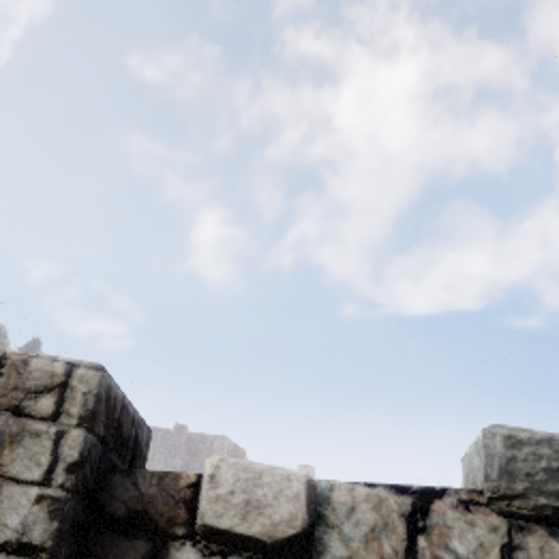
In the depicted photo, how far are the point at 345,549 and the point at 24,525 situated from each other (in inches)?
64.0

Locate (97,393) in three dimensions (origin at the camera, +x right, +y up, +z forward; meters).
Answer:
(-1.02, -0.61, 3.76)

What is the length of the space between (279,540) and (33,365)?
5.34ft

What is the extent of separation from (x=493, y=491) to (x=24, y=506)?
238cm

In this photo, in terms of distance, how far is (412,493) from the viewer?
3826 mm

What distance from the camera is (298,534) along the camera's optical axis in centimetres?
370

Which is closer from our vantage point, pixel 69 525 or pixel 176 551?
pixel 69 525

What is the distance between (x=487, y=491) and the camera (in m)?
3.80

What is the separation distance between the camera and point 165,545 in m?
3.76

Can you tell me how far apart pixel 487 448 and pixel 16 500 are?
2.47m

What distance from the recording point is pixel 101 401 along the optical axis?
380cm

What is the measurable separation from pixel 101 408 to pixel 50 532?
673 mm

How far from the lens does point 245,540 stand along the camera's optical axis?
12.1ft

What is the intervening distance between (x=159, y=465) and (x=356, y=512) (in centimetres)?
6706

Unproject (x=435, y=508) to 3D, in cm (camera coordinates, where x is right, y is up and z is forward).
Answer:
(76, -115, 379)

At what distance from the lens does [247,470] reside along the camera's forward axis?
3.84m

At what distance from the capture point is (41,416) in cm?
370

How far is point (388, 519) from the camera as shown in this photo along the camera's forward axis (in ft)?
12.4

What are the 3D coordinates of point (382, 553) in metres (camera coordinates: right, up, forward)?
(0.48, -1.36, 3.71)
